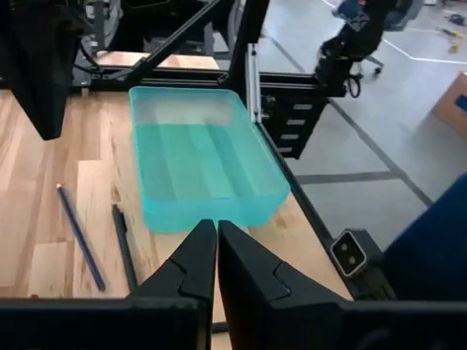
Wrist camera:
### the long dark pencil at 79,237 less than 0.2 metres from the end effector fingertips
no

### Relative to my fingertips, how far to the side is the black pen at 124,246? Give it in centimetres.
left by 9.0 centimetres

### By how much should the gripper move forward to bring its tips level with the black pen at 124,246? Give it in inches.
9.1 inches

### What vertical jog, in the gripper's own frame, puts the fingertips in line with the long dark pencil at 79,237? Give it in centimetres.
down by 13.8 centimetres

